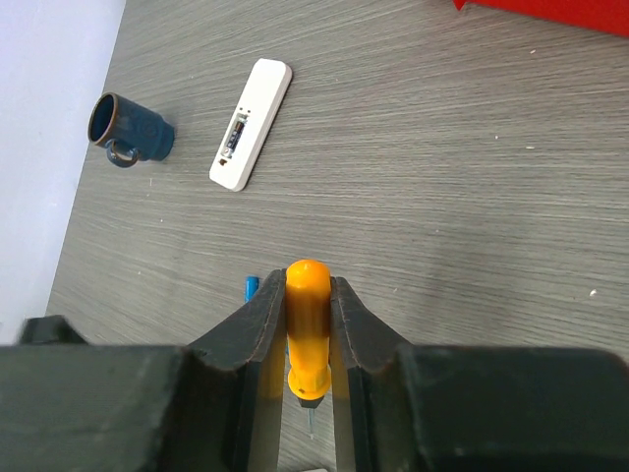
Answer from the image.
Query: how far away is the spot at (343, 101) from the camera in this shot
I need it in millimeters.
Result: 327
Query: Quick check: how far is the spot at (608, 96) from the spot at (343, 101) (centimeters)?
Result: 18.5
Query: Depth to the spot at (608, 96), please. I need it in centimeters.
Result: 21.3
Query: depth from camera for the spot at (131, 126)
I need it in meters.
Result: 0.435
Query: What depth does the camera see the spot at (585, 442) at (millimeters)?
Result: 29
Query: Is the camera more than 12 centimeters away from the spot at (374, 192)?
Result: Yep.
